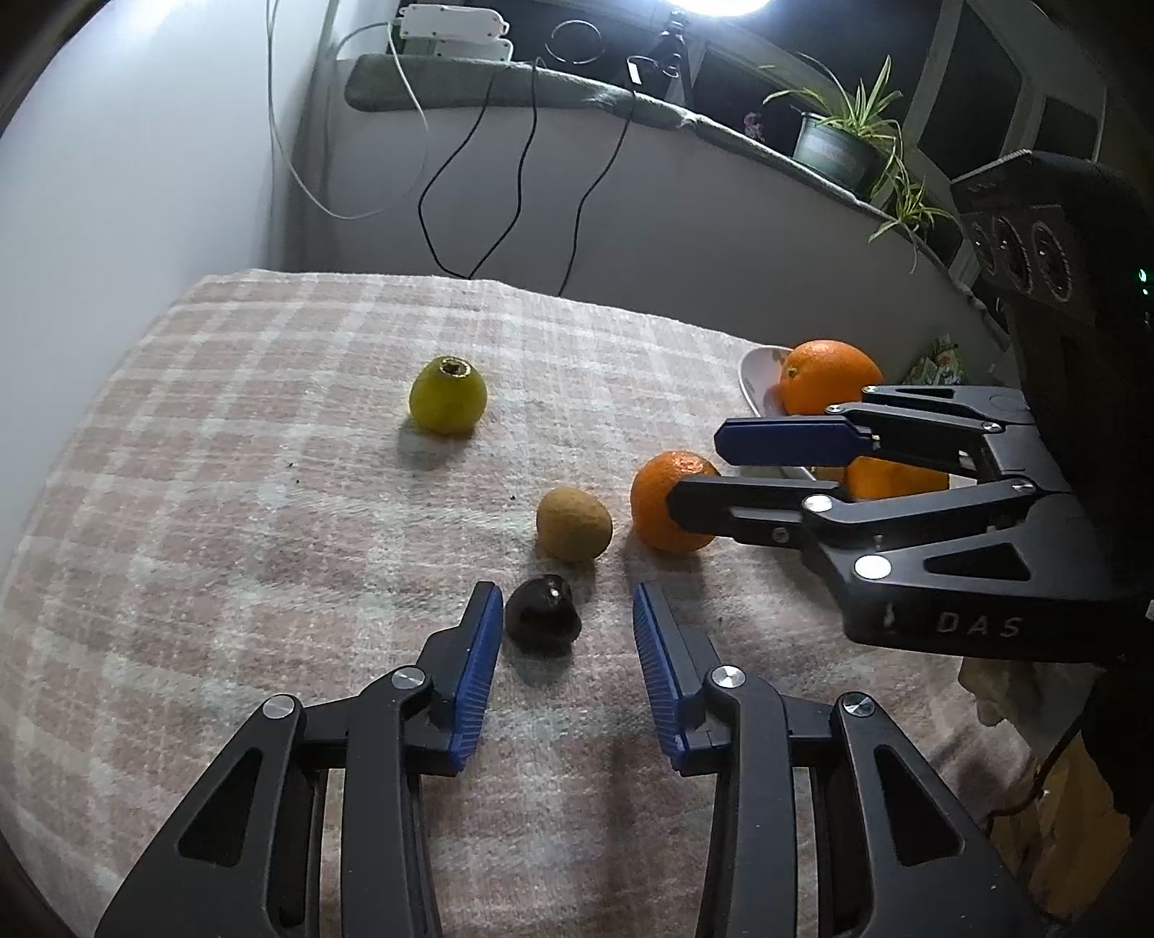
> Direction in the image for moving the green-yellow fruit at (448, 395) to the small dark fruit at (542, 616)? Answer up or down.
Down
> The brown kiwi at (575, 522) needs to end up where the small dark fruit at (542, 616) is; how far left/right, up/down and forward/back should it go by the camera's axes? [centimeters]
1 centimeter left, 3 centimeters down and 2 centimeters back
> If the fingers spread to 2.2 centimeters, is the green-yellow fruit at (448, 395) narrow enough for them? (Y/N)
N
